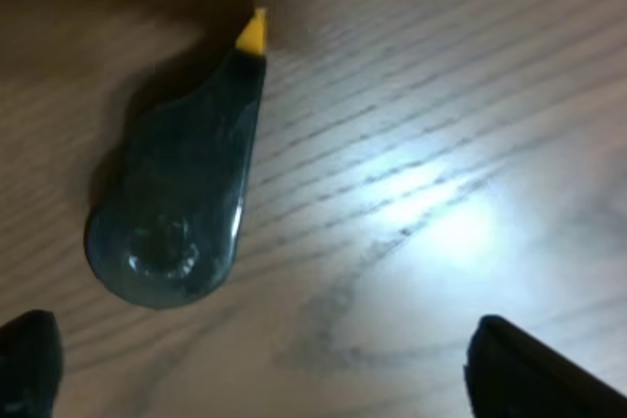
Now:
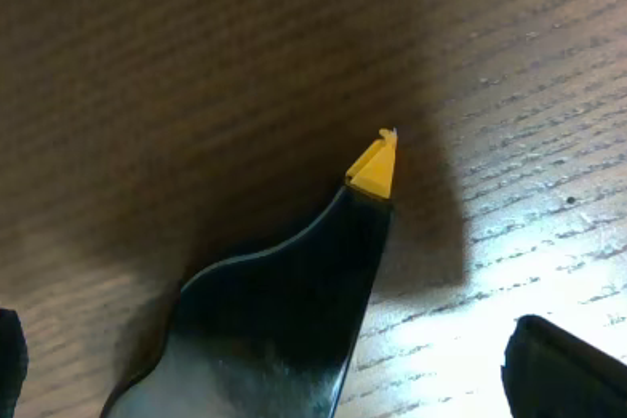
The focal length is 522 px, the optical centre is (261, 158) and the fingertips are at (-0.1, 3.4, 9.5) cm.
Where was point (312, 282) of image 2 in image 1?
[217, 115]
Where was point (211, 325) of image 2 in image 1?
[153, 150]
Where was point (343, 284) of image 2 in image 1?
[238, 112]
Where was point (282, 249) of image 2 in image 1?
[194, 95]
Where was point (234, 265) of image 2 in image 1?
[164, 110]
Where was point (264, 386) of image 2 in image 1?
[193, 192]
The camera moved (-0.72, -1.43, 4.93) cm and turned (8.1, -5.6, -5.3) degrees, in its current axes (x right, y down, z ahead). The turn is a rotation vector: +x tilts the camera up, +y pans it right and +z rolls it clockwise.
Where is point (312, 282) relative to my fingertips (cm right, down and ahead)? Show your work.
Same point in image 1: (217, 115)
Lens distortion: small
Corrected for the turn = (217, 115) rotated by (-8.1, 5.6, 5.3) degrees = (269, 187)
Disparity in y = 187 - 282 = -95 px
Pixels from centre = 187 - 158 = 29 px
Depth = (focal length * move down - pixels from centre * move ahead) / disparity = (522 * (-1.43) - 29 * 4.93) / (-95) = (-746.46 - 142.97) / (-95) = -889.43 / (-95) = 9.4 cm
Right of the camera = (x - centre x) * depth / focal length = (312 - 261) * 9.4 / 522 = 0.9 cm
Down from the camera = (y - centre y) * depth / focal length = (282 - 158) * 9.4 / 522 = 2.2 cm
Offset = (right, down, depth) - fingertips = (0.9, 2.2, 9.4) - (-0.1, 3.4, 9.5) = (1.0, -1.2, -0.1) cm
Between the fingers? maybe
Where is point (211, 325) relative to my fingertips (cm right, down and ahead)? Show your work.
Same point in image 1: (153, 150)
Lens distortion: small
Corrected for the turn = (153, 150) rotated by (-8.1, 5.6, 5.3) degrees = (203, 216)
Disparity in y = 216 - 325 = -109 px
Pixels from centre = 216 - 158 = 58 px
Depth = (focal length * move down - pixels from centre * move ahead) / disparity = (522 * (-1.43) - 58 * 4.93) / (-109) = (-746.46 - 285.94) / (-109) = -1032.4 / (-109) = 9.5 cm
Right of the camera = (x - centre x) * depth / focal length = (211 - 261) * 9.5 / 522 = -0.9 cm
Down from the camera = (y - centre y) * depth / focal length = (325 - 158) * 9.5 / 522 = 3.0 cm
Offset = (right, down, depth) - fingertips = (-0.9, 3.0, 9.5) - (-0.1, 3.4, 9.5) = (-0.8, -0.4, 0.0) cm
Between the fingers? yes
